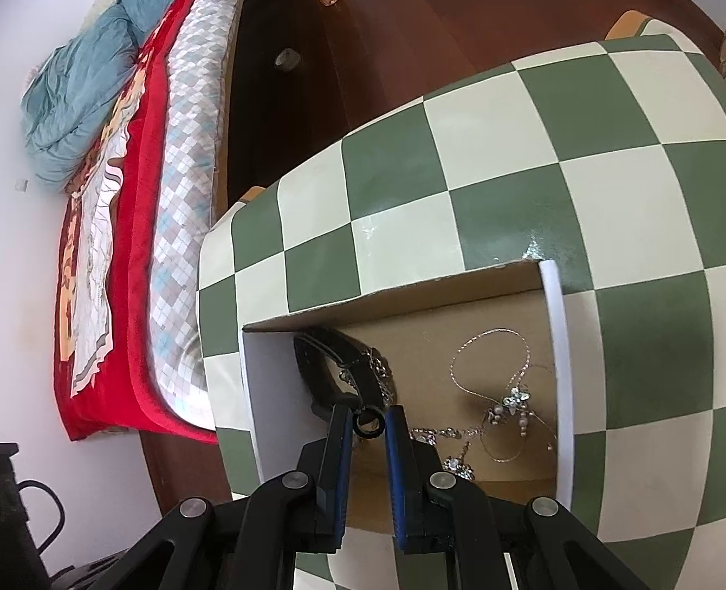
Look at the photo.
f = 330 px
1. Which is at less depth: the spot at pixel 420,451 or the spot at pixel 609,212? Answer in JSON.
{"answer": "spot at pixel 420,451"}
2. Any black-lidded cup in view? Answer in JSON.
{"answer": false}
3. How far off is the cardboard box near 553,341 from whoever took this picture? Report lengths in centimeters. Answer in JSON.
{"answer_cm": 11}
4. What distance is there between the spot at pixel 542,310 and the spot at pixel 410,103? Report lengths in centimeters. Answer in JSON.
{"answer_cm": 18}
